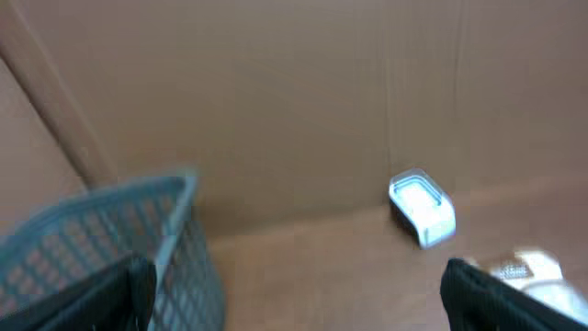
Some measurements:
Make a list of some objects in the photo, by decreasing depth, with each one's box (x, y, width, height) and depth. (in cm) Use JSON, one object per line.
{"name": "white plastic container", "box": [389, 168, 67, 81], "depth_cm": 60.3}
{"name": "blue plastic basket", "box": [0, 176, 225, 155], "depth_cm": 57.0}

